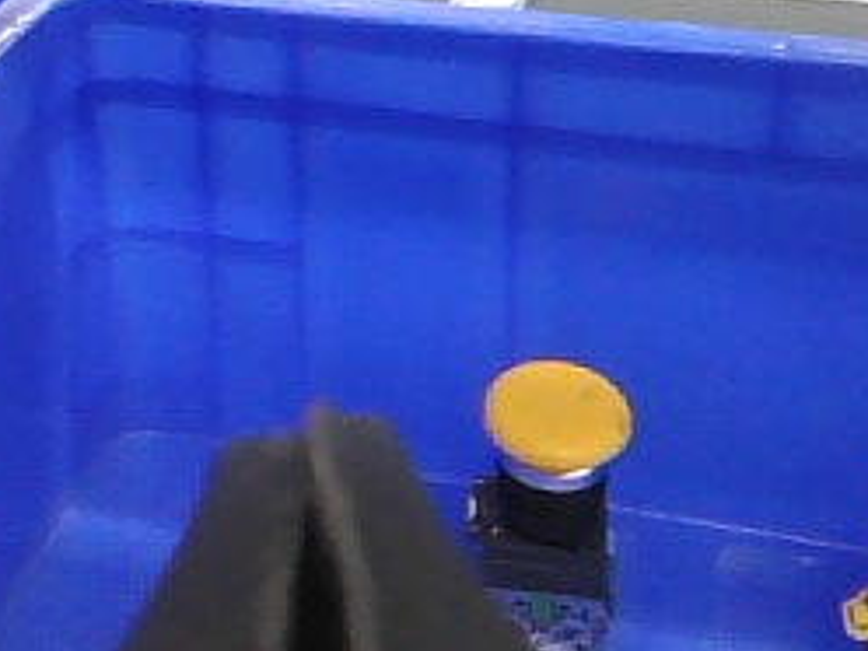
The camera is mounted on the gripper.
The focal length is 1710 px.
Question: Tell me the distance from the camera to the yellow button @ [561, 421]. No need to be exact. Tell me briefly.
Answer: About 43 centimeters.

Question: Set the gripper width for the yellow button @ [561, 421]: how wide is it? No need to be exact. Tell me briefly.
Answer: About 4 centimeters, judging by the image.

